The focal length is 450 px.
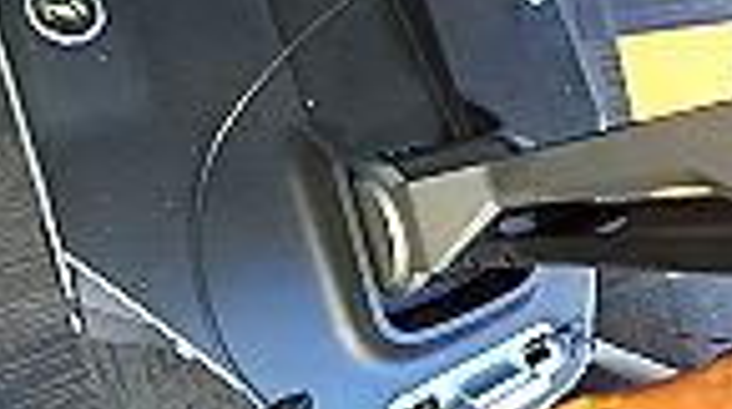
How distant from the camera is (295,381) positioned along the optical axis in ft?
1.275

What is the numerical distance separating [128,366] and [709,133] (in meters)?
0.676

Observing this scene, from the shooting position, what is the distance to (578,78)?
625 millimetres

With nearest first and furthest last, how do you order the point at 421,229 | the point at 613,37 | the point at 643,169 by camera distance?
the point at 643,169 < the point at 421,229 < the point at 613,37

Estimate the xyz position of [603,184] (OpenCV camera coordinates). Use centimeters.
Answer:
(11.7, -1.0, 22.3)

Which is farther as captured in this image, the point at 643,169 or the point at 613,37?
the point at 613,37

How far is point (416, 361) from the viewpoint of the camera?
0.427 meters

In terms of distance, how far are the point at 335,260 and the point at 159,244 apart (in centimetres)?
14.7

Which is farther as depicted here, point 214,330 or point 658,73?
point 658,73

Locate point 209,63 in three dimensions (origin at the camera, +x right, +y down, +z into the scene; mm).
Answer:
(-142, -128, 417)

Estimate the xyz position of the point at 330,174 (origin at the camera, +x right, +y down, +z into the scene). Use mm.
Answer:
(-31, -26, 403)

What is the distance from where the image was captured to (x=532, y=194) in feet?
0.863

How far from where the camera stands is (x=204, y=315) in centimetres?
37.1

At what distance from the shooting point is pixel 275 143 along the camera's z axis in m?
0.422

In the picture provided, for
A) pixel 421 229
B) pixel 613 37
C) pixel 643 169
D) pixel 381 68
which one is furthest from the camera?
pixel 613 37

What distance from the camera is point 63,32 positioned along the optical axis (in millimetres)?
366

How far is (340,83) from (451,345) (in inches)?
11.85

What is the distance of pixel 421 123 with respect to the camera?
0.528m

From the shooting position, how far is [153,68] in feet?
1.296

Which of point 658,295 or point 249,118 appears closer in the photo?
point 249,118

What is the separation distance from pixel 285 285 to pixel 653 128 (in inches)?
11.76

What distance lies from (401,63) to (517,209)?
0.310 meters

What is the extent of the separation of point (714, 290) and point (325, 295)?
1399 millimetres
